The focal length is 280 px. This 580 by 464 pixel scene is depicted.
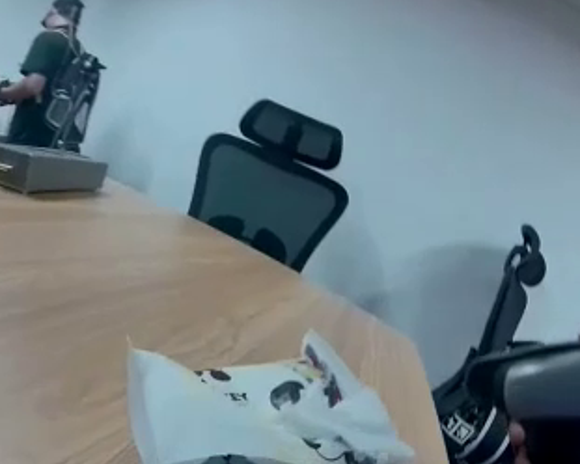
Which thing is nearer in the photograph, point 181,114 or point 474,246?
point 474,246

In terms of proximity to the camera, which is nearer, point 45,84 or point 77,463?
point 77,463

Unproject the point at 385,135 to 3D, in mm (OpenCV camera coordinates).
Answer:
(437, -452, 1357)

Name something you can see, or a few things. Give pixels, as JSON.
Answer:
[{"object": "person", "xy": [58, 62]}, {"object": "pack", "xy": [263, 410]}]

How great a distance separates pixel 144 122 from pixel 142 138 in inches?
4.69

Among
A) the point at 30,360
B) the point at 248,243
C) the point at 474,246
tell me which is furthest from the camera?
the point at 474,246

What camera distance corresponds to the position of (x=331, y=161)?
1030 mm

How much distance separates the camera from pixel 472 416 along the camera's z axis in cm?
77.4

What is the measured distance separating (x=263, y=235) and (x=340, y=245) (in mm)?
503

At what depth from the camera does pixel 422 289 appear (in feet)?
4.12

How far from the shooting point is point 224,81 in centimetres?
162.7

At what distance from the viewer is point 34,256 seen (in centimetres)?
20.7

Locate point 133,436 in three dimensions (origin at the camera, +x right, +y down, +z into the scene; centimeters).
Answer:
(-7.3, 9.6, 9.5)

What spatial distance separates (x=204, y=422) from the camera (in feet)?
0.33

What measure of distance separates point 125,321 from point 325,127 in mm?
997

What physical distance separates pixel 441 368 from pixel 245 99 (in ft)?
5.50

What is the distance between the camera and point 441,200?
1.27m

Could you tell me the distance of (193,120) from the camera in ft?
5.48
